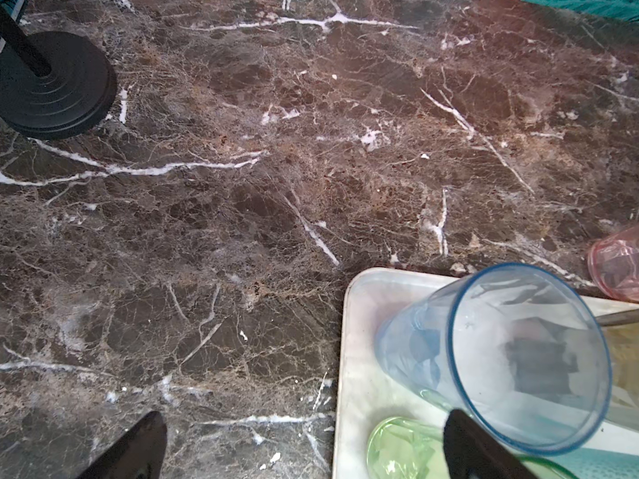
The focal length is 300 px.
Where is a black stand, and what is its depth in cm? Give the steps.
Pixel: (52, 78)
Edge pixels: (6, 121), (48, 32)
Apparent size = sqrt((48 - 6)^2 + (121 - 32)^2) = 98 px
Physical size ≈ 10.1 cm
Distance = focal length * physical size / apparent size = 300 * 10.1 / 98 = 30.9 cm
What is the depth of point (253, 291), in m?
0.280
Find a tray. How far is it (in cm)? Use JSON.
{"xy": [371, 398], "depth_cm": 26.3}
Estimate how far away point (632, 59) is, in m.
0.407
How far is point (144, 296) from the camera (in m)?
0.269
